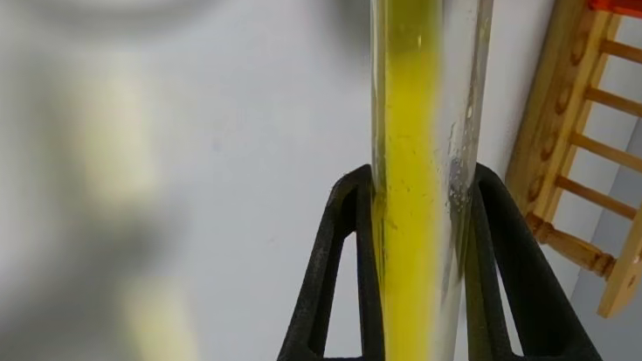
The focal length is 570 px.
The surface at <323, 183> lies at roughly 23.3 cm from the camera.
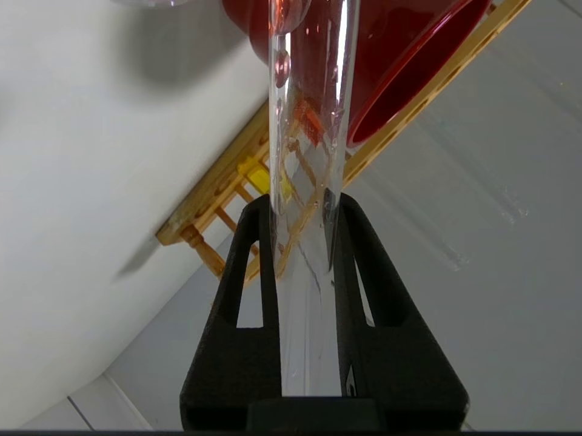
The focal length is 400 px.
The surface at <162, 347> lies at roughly 61.4 cm from the camera.
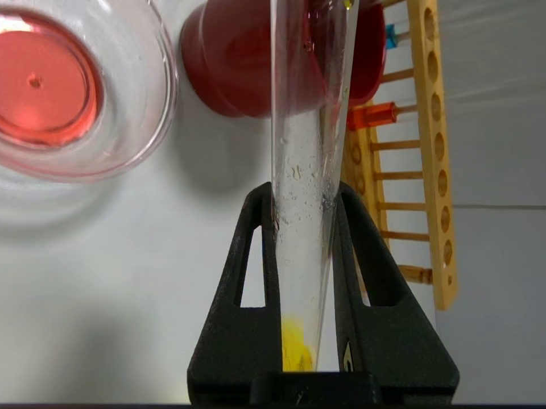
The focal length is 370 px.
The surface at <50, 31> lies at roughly 16.0 cm from the camera.
